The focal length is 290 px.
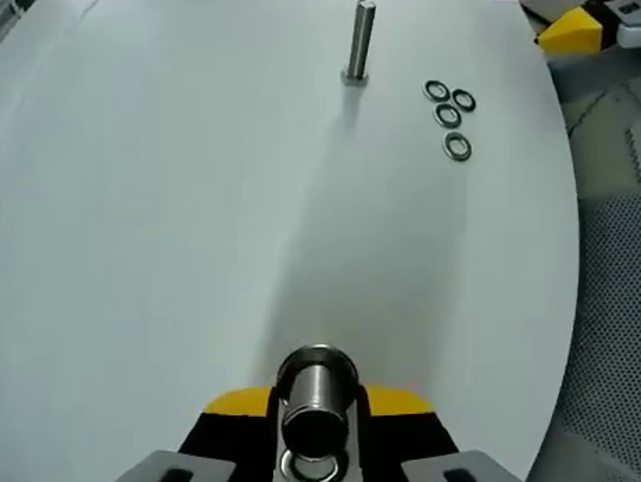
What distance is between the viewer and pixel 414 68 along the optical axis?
173 mm

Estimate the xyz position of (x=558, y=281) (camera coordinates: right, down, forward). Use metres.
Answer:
(0.156, 0.023, 0.145)

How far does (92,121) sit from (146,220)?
116mm

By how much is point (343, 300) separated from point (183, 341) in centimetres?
8.7

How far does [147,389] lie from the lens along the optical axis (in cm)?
13.0

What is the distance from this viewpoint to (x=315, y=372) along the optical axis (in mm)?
114

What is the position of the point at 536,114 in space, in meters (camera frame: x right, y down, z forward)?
(0.171, -0.103, 0.170)

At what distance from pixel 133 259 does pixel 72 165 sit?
10.5 centimetres

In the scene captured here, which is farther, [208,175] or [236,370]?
[208,175]

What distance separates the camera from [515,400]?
130 millimetres

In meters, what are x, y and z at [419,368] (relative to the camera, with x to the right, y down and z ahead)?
(0.052, 0.065, 0.135)

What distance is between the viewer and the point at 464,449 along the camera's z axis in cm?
12.5

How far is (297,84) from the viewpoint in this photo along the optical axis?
168mm

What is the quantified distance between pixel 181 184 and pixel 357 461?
0.18 metres

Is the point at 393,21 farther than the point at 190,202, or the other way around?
the point at 393,21

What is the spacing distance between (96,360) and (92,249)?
0.232 ft

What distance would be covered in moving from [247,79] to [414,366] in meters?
0.20

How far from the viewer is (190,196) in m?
0.15

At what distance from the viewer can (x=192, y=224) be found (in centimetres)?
14.9

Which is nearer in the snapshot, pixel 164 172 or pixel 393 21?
pixel 164 172

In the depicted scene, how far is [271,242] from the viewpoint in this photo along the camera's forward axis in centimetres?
14.7
